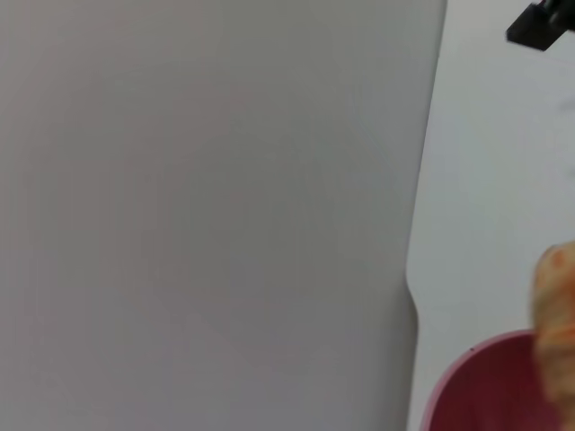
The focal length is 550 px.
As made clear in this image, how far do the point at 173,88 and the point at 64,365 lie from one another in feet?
0.674

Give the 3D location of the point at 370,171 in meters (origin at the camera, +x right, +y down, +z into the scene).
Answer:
(0.079, -0.041, 0.485)

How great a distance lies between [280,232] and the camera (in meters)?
0.419

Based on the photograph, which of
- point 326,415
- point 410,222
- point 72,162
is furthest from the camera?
point 410,222

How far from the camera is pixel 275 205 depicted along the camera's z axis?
421 mm

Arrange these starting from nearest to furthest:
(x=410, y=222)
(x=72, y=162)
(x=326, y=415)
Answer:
(x=72, y=162), (x=326, y=415), (x=410, y=222)

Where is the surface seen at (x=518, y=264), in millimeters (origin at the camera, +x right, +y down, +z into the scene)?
(168, 33, 391)

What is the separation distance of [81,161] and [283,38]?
0.667ft

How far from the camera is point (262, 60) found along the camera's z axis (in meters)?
0.449

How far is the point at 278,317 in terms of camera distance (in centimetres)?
40.5

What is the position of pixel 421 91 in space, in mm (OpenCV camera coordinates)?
(138, -125, 543)

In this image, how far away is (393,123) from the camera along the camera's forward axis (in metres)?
0.512

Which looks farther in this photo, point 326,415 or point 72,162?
point 326,415

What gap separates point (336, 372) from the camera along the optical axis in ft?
1.398

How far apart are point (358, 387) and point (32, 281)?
0.254 metres

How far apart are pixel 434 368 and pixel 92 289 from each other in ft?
0.847

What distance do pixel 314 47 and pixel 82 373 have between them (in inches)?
12.59

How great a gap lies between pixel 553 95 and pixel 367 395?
10.69 inches

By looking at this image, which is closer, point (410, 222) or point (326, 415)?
point (326, 415)

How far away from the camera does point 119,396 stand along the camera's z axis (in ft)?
1.092

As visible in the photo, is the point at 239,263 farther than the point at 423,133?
No

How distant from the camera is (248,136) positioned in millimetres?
421

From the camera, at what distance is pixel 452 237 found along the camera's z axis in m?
0.453
